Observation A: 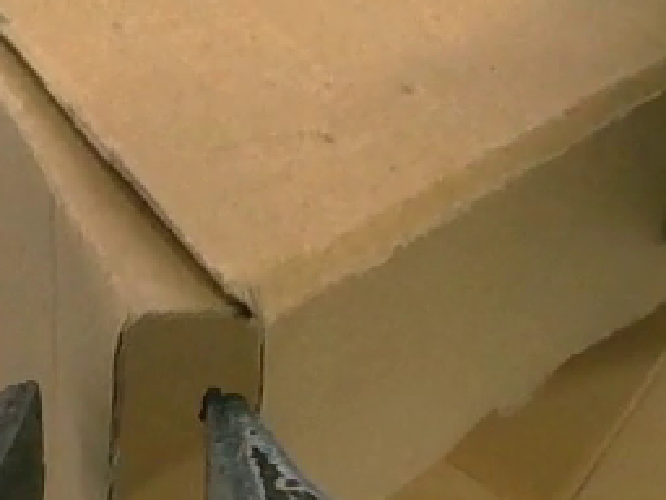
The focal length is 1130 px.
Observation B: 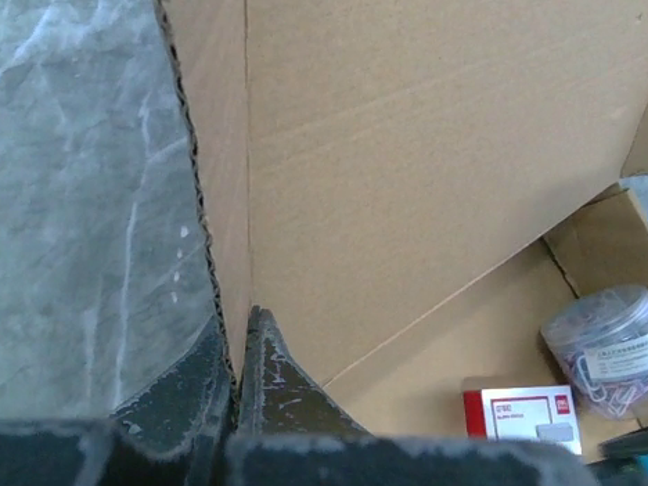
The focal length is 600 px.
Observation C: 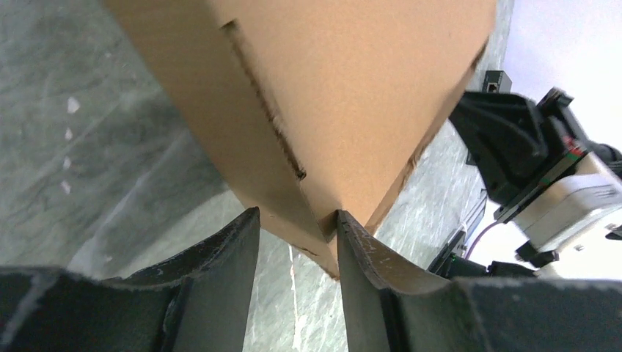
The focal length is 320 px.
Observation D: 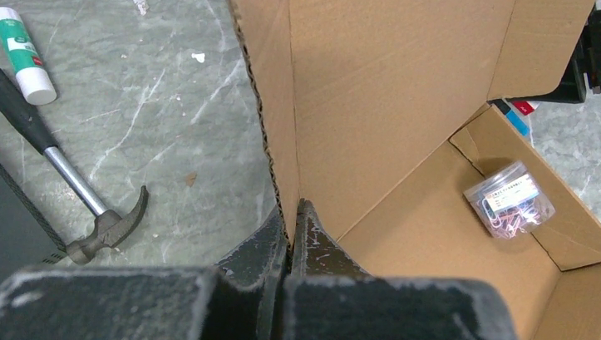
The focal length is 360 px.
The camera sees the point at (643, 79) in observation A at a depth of 16.9 cm.
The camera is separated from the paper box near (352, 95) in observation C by 13.5 cm.
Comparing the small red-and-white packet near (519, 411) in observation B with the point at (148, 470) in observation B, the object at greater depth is the small red-and-white packet near (519, 411) in observation B.
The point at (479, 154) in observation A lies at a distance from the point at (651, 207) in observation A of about 5.6 cm.
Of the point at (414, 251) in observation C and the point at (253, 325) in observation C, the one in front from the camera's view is the point at (253, 325) in observation C.
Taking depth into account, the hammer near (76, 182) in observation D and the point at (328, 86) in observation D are 21.2 cm apart.
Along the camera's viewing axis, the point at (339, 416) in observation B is 8.1 cm out.
